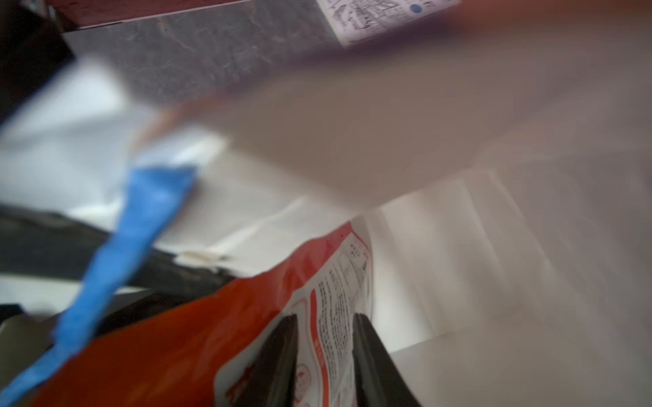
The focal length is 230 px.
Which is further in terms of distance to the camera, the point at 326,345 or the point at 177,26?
the point at 177,26

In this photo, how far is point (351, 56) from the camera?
0.407m

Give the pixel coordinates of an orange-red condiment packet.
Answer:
(212, 335)

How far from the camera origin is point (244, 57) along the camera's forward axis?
378 mm

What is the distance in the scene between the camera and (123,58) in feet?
1.141

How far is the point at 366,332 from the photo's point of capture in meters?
0.082

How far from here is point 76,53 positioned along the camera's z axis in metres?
0.342

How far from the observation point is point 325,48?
1.335 feet

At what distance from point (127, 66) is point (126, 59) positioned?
1.2 cm

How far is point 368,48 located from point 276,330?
454 millimetres

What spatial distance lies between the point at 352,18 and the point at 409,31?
0.106 metres

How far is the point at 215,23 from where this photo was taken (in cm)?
38.4

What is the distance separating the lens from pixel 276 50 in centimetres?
39.0

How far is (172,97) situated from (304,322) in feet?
1.264

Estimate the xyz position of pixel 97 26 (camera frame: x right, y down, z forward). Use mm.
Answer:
(-350, -252, 354)

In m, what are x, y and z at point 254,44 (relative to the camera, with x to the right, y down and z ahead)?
(-0.114, -0.244, 0.386)

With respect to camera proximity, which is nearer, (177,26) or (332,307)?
(332,307)
